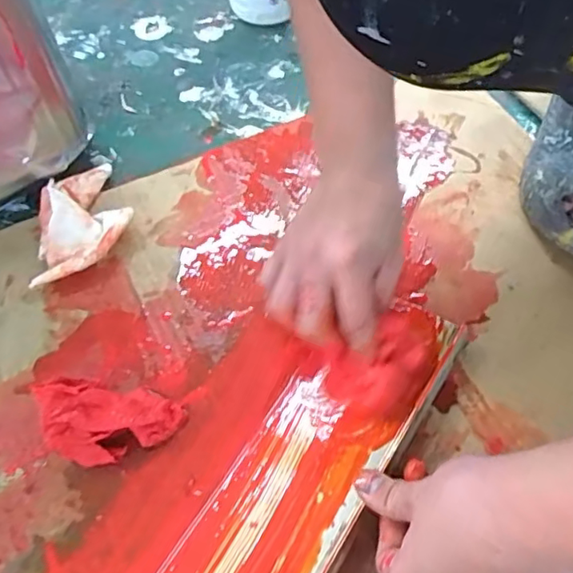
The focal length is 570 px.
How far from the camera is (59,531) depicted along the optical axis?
1.230 feet

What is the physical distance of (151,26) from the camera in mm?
708

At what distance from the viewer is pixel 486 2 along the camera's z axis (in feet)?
0.519

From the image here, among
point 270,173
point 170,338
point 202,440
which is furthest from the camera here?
point 270,173

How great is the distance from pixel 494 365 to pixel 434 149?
0.230 metres

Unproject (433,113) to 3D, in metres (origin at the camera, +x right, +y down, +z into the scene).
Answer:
(0.148, -0.174, 0.577)

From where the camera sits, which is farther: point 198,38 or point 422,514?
point 198,38

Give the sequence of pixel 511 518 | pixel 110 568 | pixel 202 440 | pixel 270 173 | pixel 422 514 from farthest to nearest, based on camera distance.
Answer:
pixel 270 173 > pixel 202 440 > pixel 110 568 > pixel 422 514 > pixel 511 518

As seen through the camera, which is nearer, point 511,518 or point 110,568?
point 511,518

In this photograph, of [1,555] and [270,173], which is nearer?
[1,555]

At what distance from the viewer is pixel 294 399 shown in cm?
41.3

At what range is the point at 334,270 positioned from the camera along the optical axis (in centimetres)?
38.2

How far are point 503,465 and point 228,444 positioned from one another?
0.201 meters

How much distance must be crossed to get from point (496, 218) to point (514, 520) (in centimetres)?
31.6

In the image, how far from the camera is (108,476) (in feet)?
1.285

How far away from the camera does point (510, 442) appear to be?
39.4cm

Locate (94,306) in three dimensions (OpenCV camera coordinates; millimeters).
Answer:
(-156, 17, 468)

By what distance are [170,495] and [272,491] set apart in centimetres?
6.8

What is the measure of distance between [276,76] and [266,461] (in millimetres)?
432

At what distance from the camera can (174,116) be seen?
61.3cm

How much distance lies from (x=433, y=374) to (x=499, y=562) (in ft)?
0.537

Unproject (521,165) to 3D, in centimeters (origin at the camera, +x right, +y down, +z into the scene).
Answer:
(22.3, -11.5, 54.5)

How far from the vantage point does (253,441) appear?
1.316 feet
